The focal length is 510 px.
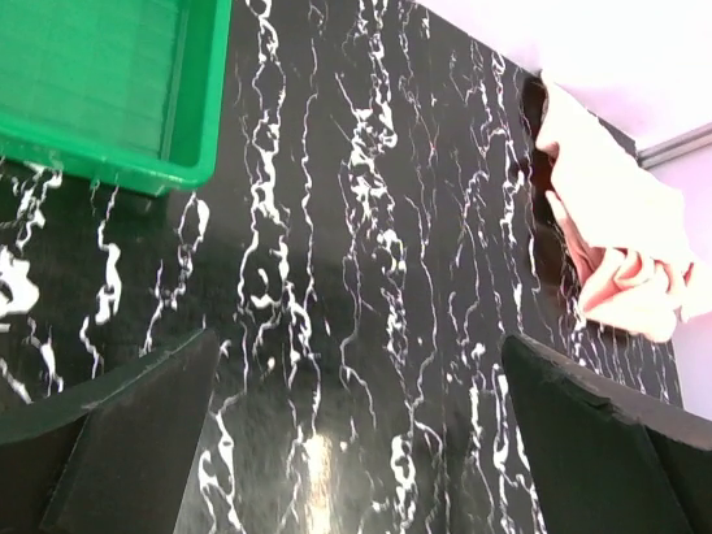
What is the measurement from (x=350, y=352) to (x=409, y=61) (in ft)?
1.13

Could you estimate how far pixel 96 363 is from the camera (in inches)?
12.48

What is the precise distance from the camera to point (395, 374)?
45.0cm

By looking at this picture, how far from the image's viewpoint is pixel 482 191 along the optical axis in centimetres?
59.2

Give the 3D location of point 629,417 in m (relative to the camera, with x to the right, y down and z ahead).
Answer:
(0.045, 0.025, 0.081)

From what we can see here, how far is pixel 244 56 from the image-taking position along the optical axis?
0.44 metres

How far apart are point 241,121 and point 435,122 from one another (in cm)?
24.3

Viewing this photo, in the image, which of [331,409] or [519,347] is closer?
[519,347]

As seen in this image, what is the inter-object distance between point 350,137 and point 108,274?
257 mm

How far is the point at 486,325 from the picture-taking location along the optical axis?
0.54m

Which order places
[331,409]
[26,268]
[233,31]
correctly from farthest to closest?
[233,31] → [331,409] → [26,268]

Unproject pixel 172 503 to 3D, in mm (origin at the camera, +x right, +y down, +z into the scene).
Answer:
(-43, 55, 117)

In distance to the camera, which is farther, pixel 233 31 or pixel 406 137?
pixel 406 137

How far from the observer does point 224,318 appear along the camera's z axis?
371 mm

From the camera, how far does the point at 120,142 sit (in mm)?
356

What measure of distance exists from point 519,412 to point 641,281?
0.58 meters

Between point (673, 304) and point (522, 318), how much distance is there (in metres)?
0.24

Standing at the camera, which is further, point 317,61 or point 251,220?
point 317,61

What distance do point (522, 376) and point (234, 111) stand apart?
1.180ft

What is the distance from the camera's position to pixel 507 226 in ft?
1.98

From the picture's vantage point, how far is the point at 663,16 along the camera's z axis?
2.078 ft

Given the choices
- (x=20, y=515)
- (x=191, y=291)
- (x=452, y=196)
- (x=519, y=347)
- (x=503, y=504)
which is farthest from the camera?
(x=452, y=196)

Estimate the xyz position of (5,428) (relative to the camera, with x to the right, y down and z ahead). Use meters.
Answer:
(-0.050, 0.023, 0.073)
